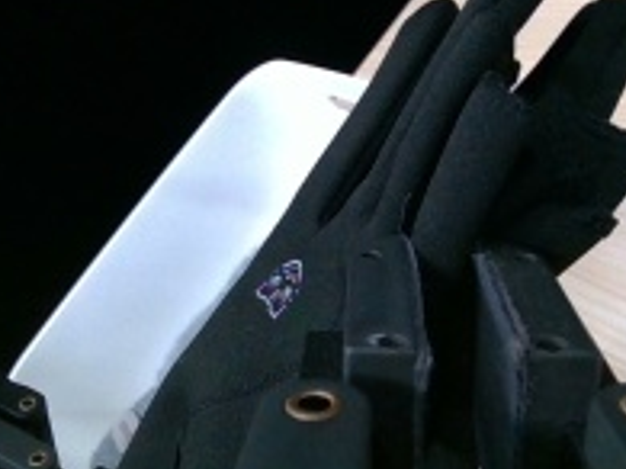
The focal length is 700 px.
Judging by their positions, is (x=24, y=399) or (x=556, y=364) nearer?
(x=556, y=364)

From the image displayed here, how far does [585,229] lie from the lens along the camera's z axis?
11.4 centimetres

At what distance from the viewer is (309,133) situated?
0.467m

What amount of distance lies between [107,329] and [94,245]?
66.1 cm

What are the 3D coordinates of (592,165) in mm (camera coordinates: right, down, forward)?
(45, -11, 109)

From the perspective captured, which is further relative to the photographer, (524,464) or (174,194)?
(174,194)

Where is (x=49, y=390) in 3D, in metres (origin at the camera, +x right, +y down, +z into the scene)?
(-0.162, 0.097, 0.447)

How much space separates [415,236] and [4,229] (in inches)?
40.16

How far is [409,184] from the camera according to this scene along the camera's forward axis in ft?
0.381

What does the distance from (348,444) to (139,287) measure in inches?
16.33

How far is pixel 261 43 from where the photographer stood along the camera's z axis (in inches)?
42.91

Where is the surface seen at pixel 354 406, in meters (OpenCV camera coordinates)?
(0.004, 0.017, 0.068)

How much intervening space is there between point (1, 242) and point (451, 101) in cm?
102.6

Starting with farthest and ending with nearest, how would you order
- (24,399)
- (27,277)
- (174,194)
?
1. (27,277)
2. (174,194)
3. (24,399)

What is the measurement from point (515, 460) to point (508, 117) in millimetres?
47

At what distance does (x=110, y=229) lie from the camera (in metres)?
1.092

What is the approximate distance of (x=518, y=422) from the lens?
2.88 inches

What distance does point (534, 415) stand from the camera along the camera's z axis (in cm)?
7.2

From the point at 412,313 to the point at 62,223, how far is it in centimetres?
104.6

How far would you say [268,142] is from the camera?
18.32 inches

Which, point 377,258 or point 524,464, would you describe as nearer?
point 524,464

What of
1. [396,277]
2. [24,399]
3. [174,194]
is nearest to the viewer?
[396,277]

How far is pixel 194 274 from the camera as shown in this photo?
47.5 centimetres
